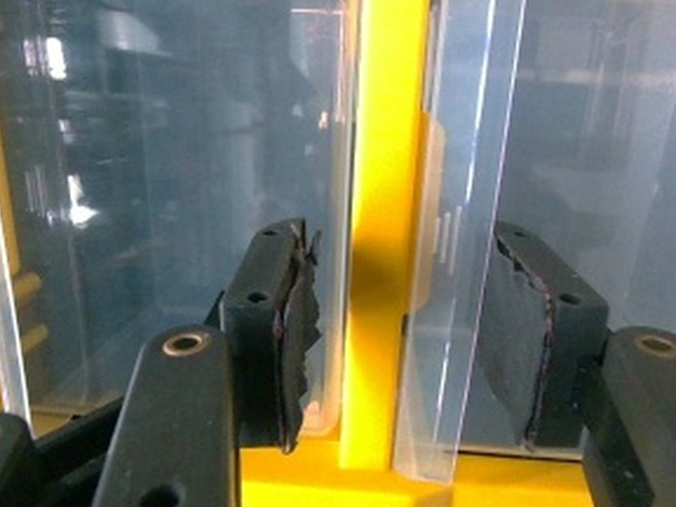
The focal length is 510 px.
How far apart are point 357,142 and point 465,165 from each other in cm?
2.1

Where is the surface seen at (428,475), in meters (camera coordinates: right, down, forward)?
(0.021, 0.050, 0.116)

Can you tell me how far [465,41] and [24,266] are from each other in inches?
4.17

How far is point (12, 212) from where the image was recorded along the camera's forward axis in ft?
0.365

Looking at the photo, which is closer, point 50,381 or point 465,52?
point 465,52

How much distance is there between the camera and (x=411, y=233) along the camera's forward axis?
0.338 ft

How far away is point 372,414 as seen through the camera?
0.116 m

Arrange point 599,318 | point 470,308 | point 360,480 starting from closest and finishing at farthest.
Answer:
point 599,318, point 470,308, point 360,480

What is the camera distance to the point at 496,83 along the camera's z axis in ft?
0.291

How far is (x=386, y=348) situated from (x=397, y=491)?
34mm

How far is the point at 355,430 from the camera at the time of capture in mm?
118

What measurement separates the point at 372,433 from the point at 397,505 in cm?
1.7

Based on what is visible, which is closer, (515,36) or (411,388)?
(515,36)

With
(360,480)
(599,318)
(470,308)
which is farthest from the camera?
(360,480)

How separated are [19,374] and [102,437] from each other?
0.066m

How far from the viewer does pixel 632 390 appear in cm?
6.0

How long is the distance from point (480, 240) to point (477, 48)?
0.034 meters

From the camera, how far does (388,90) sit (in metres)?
0.094

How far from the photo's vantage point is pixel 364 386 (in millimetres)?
114

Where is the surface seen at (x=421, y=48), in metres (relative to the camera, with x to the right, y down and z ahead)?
(0.015, -0.037, 0.092)

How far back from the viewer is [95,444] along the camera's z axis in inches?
2.58

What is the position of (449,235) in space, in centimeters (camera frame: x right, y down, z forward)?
(2.2, -0.3, 9.9)

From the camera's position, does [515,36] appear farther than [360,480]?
No
